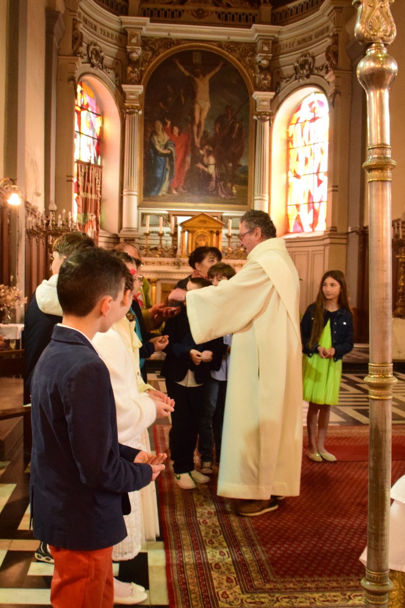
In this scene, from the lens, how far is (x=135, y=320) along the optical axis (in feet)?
10.6

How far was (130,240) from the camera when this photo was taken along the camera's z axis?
1517 centimetres

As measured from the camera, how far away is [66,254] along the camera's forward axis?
2819mm

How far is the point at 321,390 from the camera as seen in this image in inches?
180

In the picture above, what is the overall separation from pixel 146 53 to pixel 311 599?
50.8 feet

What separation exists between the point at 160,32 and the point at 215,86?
1.99 metres

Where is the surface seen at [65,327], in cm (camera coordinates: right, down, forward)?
(-40, 7, 167)

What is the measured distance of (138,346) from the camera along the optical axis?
2.74 metres

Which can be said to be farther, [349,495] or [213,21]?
[213,21]

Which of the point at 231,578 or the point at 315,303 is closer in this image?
the point at 231,578

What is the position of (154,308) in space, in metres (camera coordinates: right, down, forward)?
(-0.31, 0.03, 3.60)

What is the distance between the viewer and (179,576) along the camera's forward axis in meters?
2.69

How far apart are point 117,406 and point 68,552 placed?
61 centimetres

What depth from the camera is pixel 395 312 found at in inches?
429

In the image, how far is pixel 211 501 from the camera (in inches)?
147

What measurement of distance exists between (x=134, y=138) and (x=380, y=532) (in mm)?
15123

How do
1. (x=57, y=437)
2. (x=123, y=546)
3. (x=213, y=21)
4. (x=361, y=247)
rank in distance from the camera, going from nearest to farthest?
(x=57, y=437)
(x=123, y=546)
(x=361, y=247)
(x=213, y=21)

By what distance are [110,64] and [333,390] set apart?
13.4 metres

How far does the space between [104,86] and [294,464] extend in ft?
45.8

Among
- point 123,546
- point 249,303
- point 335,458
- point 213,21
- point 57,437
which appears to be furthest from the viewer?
point 213,21

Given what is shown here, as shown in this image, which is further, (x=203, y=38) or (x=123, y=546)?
(x=203, y=38)

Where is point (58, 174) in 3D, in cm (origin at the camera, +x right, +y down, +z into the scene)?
(-341, -305, 1357)

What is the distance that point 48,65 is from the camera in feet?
41.4
